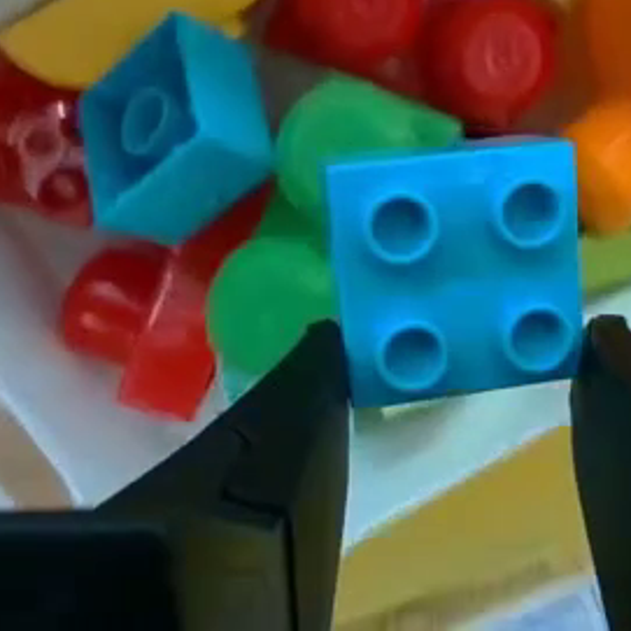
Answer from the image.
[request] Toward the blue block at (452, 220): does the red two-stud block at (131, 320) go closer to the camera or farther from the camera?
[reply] Closer
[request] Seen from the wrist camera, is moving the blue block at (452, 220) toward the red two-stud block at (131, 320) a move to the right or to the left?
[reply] Left
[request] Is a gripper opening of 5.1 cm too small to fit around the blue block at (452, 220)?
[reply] No
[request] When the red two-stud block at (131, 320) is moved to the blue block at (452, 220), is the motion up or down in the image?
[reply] Up
